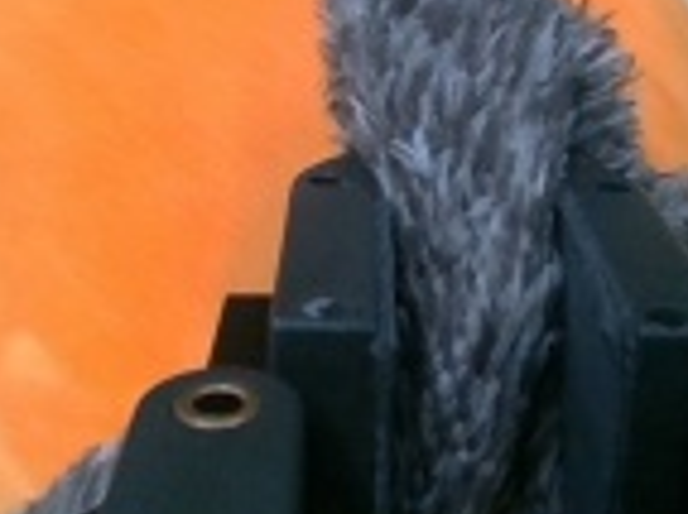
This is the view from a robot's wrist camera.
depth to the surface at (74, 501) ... 8 cm
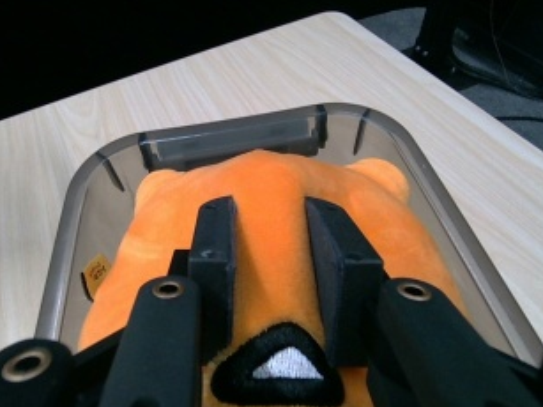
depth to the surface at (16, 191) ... 34 cm
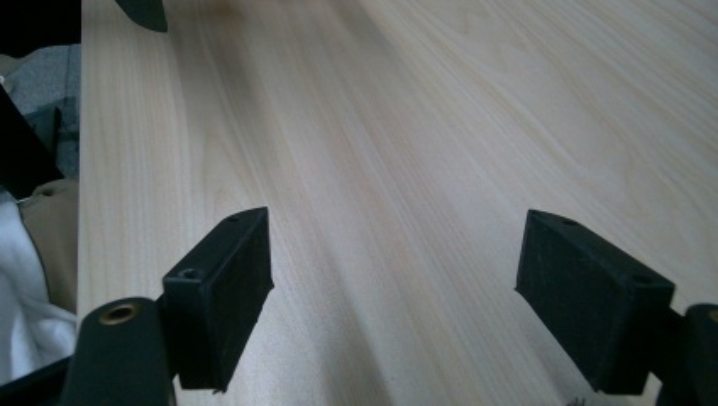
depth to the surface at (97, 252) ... 16 cm
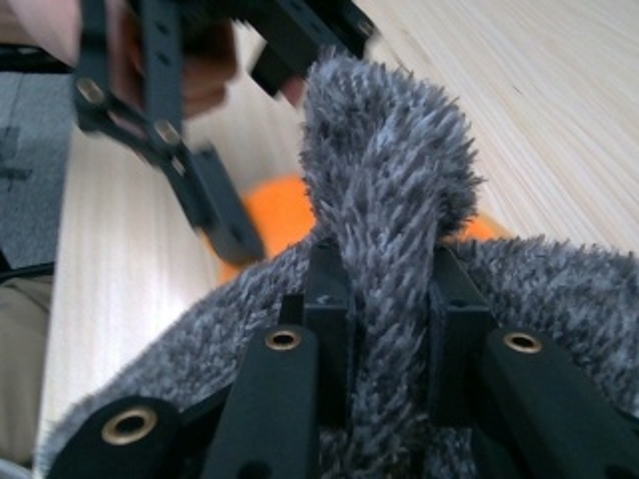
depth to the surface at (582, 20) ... 43 cm
